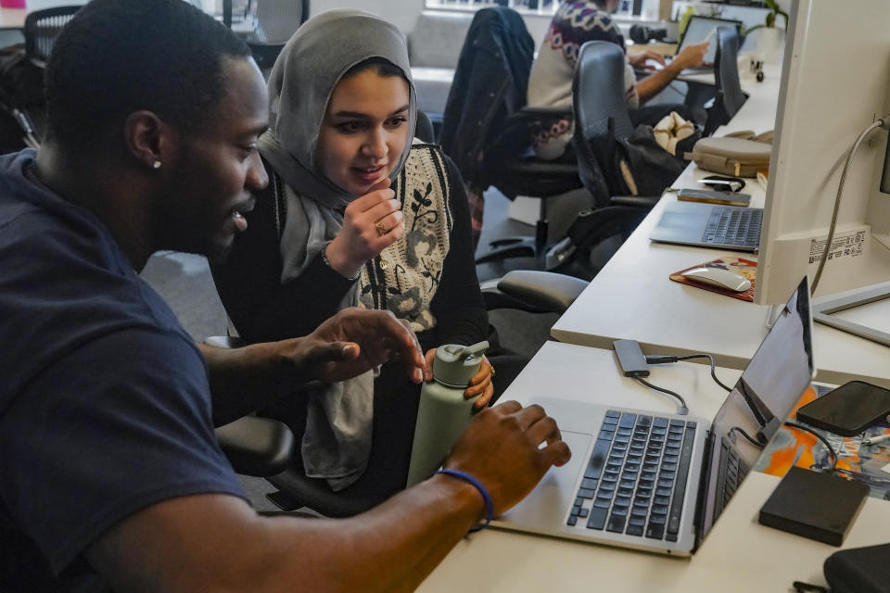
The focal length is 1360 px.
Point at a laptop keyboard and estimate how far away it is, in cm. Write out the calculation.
Position in the image: (636, 476)
Endpoints: (608, 531), (666, 418)
Size in pixels = √((666 - 608)² + (531 - 418)²) = 127 px
Real size ≈ 14.6 cm
Distance from the camera = focal length · real size / size in pixels = 1360 · 14.6 / 127 = 156.3 cm
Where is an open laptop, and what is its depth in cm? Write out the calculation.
Position in the image: (667, 455)
Endpoints: (503, 527), (812, 360)
Size in pixels = √((812 - 503)² + (527 - 360)²) = 351 px
Real size ≈ 39.7 cm
Distance from the camera = focal length · real size / size in pixels = 1360 · 39.7 / 351 = 153.8 cm
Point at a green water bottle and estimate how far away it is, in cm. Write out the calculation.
Position in the image: (444, 407)
Endpoints: (409, 486), (466, 346)
Size in pixels = √((466 - 409)² + (486 - 346)²) = 151 px
Real size ≈ 19.5 cm
Distance from the camera = focal length · real size / size in pixels = 1360 · 19.5 / 151 = 175.6 cm
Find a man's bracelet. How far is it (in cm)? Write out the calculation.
Position in the image: (481, 491)
Endpoints: (457, 470), (490, 522)
Size in pixels = √((490 - 457)² + (522 - 470)²) = 62 px
Real size ≈ 6.6 cm
Distance from the camera = focal length · real size / size in pixels = 1360 · 6.6 / 62 = 144.8 cm
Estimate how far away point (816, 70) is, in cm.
178.2
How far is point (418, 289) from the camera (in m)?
2.22
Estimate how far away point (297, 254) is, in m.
2.07
